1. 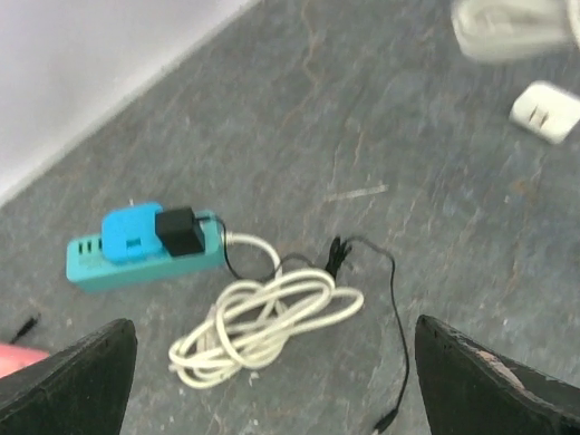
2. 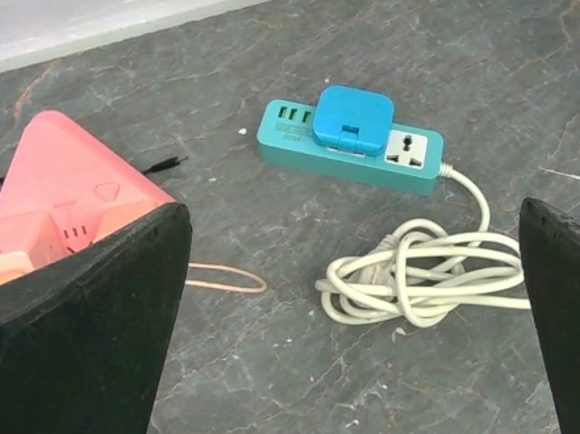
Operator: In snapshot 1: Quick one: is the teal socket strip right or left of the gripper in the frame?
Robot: left
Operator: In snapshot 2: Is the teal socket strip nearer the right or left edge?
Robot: right
